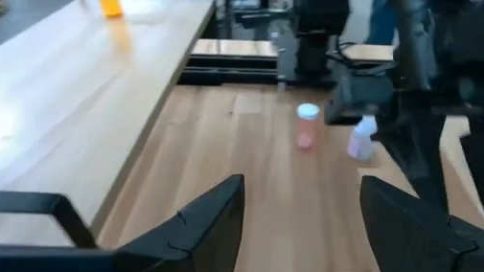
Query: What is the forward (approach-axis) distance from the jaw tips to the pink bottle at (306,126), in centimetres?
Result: 29.0 centimeters.
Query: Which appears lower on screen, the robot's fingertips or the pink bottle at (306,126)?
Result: The robot's fingertips.
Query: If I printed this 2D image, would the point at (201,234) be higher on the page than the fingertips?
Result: No.
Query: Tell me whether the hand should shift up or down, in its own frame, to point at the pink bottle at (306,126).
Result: Down.
